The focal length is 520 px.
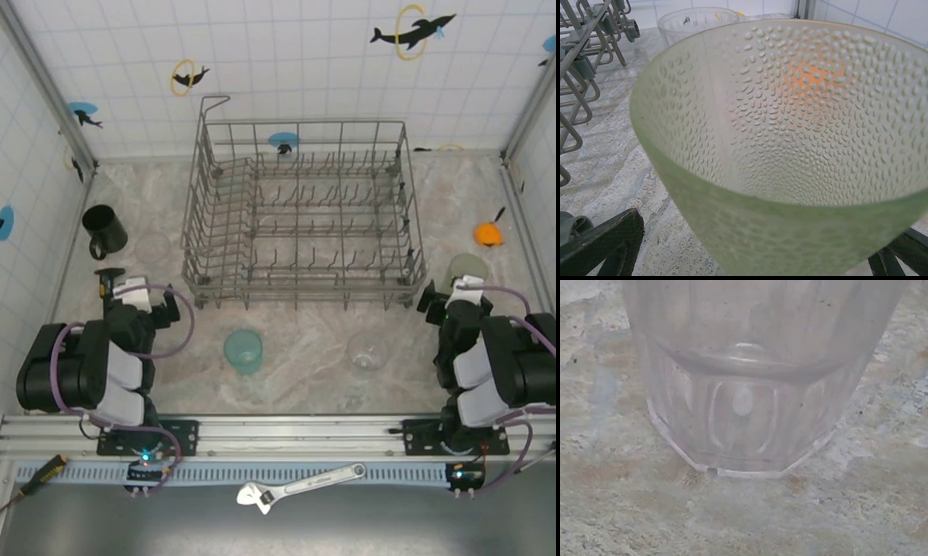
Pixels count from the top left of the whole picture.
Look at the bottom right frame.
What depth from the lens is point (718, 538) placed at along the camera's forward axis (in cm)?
15.6

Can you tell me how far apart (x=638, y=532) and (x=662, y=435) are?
0.038 meters

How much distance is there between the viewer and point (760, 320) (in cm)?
11.2

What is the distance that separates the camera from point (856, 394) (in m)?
0.201

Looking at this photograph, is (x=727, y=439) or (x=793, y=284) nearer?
(x=793, y=284)

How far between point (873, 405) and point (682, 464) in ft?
0.251

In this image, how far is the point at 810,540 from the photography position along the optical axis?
0.159 metres

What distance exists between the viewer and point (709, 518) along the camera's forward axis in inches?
6.32

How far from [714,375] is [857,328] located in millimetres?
36

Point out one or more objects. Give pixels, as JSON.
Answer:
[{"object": "clear ribbed tumbler", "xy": [768, 333]}]

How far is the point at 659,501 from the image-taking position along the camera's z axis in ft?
0.534

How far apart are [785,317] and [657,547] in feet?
0.263

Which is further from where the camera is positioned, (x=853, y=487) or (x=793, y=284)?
(x=853, y=487)

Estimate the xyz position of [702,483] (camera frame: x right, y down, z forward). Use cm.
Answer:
(-1.4, 2.1, 16.9)

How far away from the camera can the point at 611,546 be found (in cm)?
15.1

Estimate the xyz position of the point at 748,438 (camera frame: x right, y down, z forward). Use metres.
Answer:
(0.001, 0.006, 0.153)

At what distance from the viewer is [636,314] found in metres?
0.132

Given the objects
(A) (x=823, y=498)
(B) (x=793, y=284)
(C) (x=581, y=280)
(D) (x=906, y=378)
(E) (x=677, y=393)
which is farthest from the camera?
(C) (x=581, y=280)
